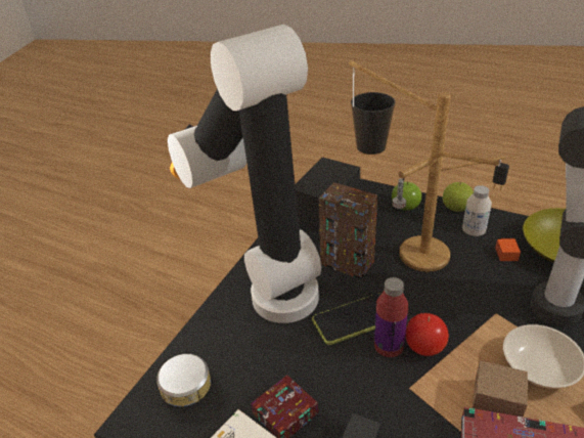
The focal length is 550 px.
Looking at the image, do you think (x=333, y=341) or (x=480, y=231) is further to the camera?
(x=480, y=231)

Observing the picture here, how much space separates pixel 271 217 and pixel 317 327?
0.236m

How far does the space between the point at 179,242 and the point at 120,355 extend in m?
0.569

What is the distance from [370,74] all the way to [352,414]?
576 mm

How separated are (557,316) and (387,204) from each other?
45.9cm

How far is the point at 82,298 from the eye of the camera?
1.978 m

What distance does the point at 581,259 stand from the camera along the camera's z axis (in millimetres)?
904

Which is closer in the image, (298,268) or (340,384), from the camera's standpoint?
(340,384)

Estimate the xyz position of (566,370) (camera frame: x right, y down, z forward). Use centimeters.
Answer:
(44.8, 24.9, 90.0)

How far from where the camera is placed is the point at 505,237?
1.179 metres

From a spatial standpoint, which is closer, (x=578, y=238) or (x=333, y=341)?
(x=578, y=238)

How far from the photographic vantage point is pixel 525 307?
1.022 m

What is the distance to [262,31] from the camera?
2.554ft

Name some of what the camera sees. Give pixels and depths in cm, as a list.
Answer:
- box [500, 389]: 82.9 cm
- bottle [391, 319]: 89.2 cm

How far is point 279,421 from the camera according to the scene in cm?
83.3

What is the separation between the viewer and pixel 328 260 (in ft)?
3.686

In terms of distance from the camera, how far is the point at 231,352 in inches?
38.41

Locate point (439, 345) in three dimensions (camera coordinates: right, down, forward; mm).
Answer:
(245, 210, 913)
